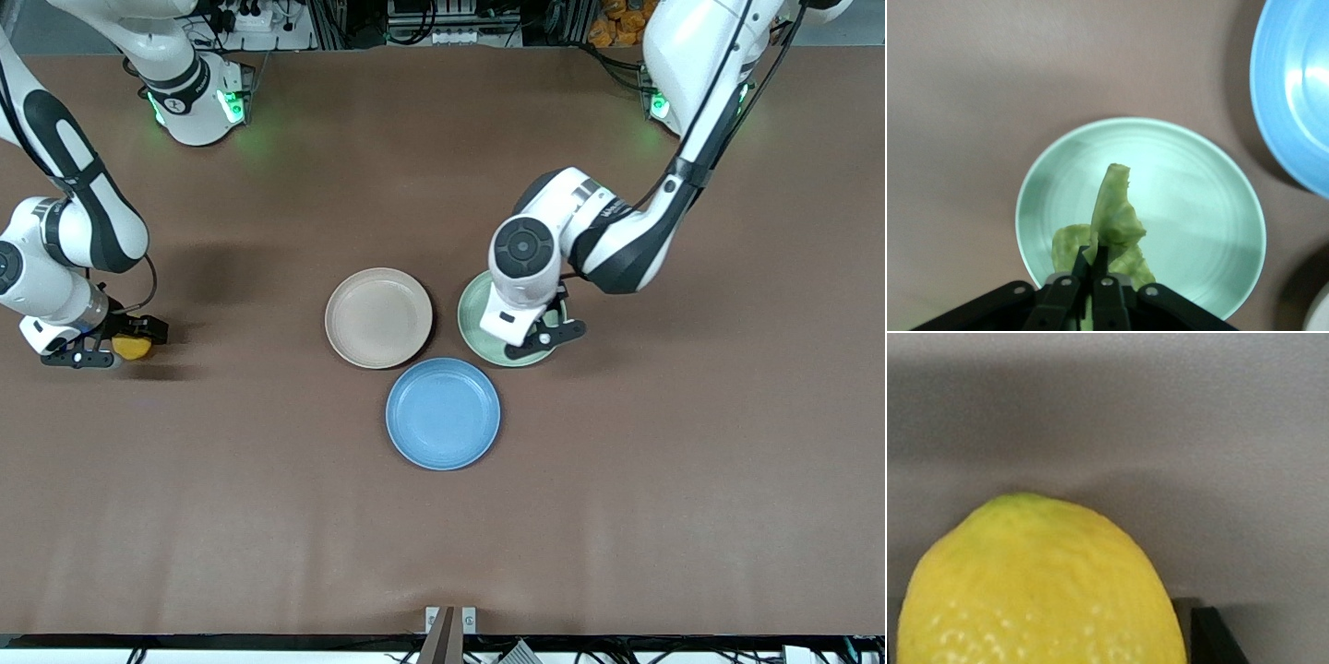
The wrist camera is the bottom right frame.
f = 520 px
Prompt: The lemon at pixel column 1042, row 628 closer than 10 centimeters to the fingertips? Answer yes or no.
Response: Yes

